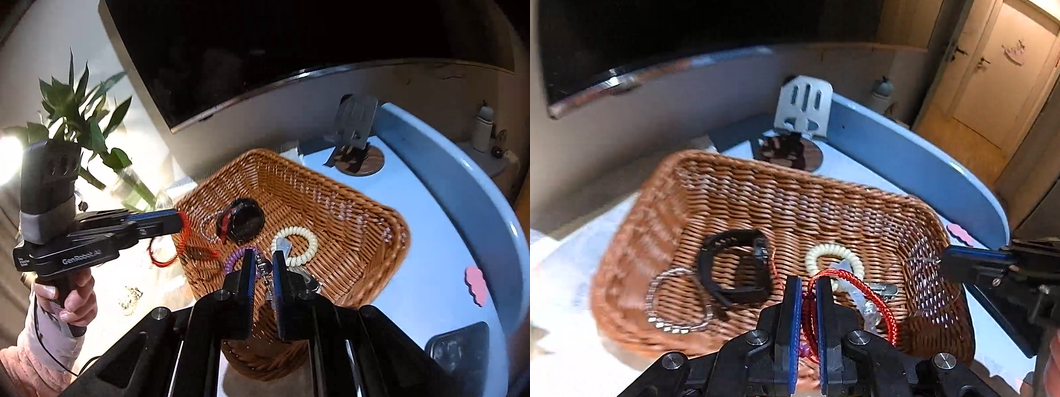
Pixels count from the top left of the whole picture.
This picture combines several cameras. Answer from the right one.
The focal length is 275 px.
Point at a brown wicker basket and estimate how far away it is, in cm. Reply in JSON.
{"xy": [746, 194], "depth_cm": 27.2}
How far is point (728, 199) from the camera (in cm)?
27.4
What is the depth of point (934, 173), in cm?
36.9
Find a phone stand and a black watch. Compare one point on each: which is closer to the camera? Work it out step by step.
Phone stand: at (803, 109), depth ≈ 34.5 cm
Black watch: at (737, 264), depth ≈ 23.7 cm
Comparison: 23.7 < 34.5
Answer: black watch
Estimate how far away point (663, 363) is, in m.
0.065
